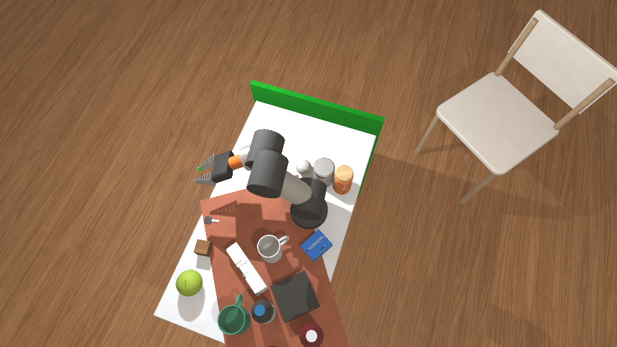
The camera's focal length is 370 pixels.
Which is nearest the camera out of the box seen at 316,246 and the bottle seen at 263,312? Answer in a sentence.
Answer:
The bottle is nearer the lens.
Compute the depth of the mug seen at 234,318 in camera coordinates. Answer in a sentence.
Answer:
The mug seen at 234,318 sits about 1.17 m away.
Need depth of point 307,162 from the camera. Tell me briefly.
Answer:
Approximately 1.34 m.
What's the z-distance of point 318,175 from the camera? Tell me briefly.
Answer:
Close to 1.26 m.
